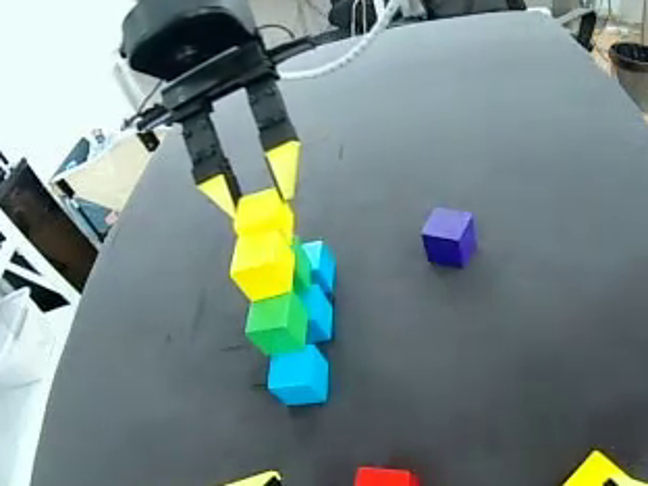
Quick one: depth of pixel (590, 262)?
Options: 0.28 m | 0.13 m | 0.59 m
Answer:
0.28 m
Could you check which is nearer to the camera, pixel (624, 127) or pixel (212, 165)?
Options: pixel (624, 127) | pixel (212, 165)
Answer:
pixel (212, 165)
How far is pixel (607, 38) from me, looking through this camera?
Options: 4.12 m | 2.08 m
Answer:
2.08 m
Distance between pixel (624, 127) and pixel (597, 401) please
Options: 0.08 m | 0.16 m | 0.32 m | 0.64 m
Answer:
0.32 m
Tell me the distance from the camera to pixel (622, 258).
Options: 0.19 m | 0.27 m
Answer:
0.27 m
depth check: pixel (447, 260) beyond pixel (597, 401)?
Options: Yes | No
Answer:
Yes
